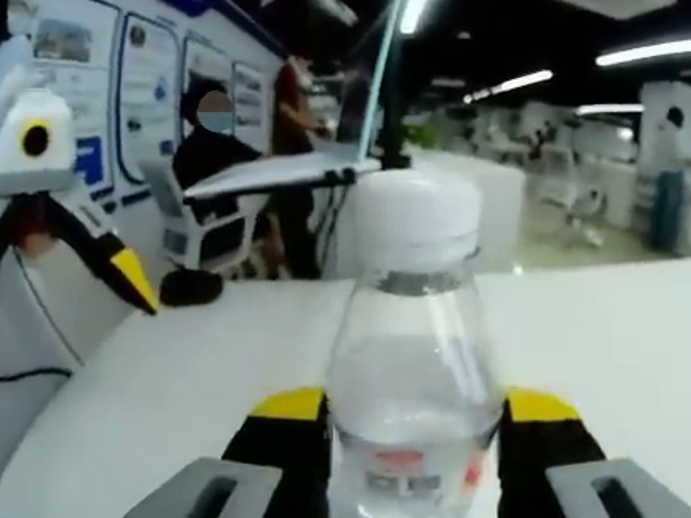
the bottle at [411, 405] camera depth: 8.0 centimetres
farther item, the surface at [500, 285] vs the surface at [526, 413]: The surface at [500, 285]
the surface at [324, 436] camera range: 8.3 centimetres
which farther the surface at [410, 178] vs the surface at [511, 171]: The surface at [511, 171]
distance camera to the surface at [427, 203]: 7.4 centimetres
